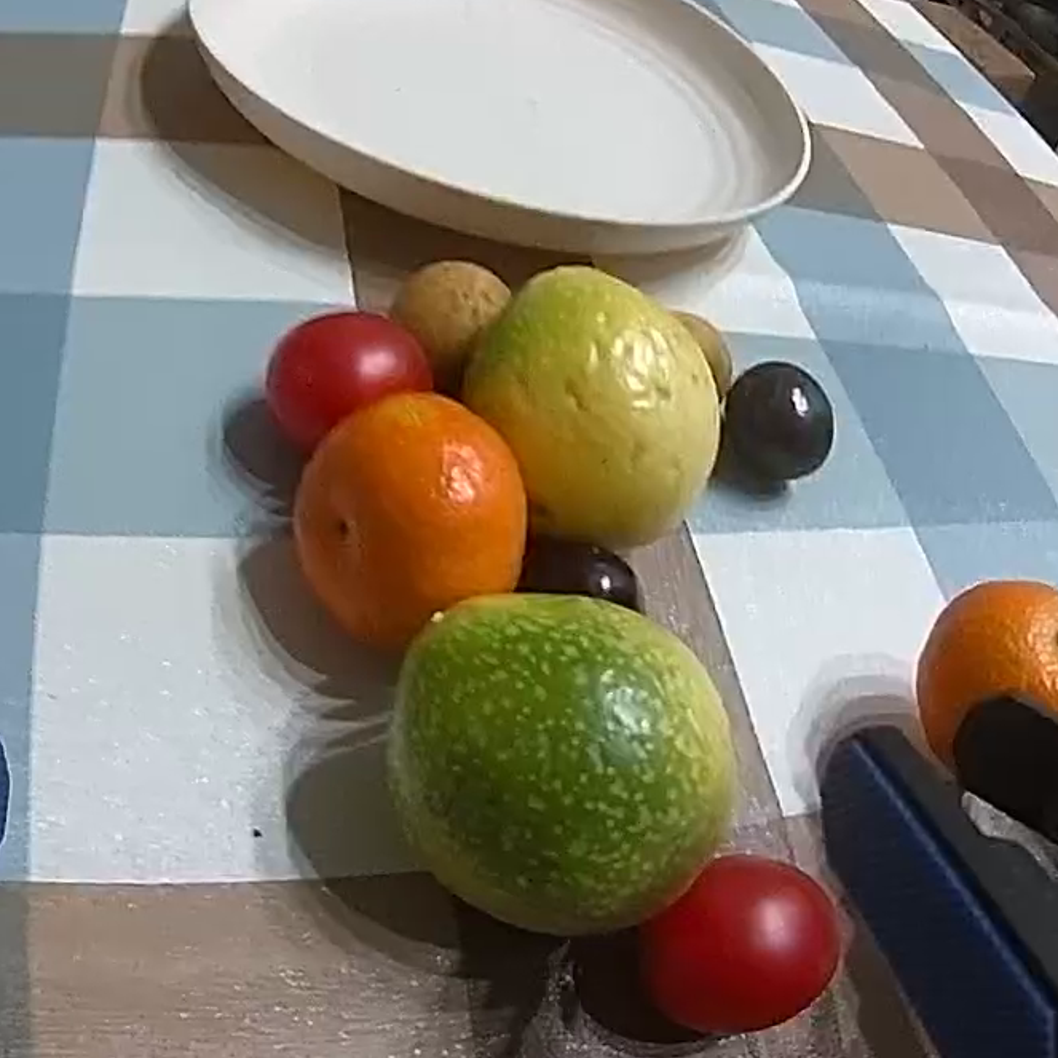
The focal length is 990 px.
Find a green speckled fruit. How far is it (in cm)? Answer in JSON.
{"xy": [562, 761], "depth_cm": 11.6}
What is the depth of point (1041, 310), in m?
0.31
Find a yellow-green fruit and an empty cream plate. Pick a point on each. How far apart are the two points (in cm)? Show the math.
Yellow-green fruit: pixel (594, 402), depth ≈ 16.3 cm
Empty cream plate: pixel (490, 83), depth ≈ 30.4 cm
Offset across the image ≈ 11.0 cm
Depth offset = 30.4 - 16.3 = 14.1 cm
Distance = √(offset across the image² + depth offset²) = √(11.0² + 14.1²) = 17.9 cm
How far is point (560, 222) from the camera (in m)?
0.22
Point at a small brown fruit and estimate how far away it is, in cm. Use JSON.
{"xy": [450, 307], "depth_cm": 19.8}
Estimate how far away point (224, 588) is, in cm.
17.4
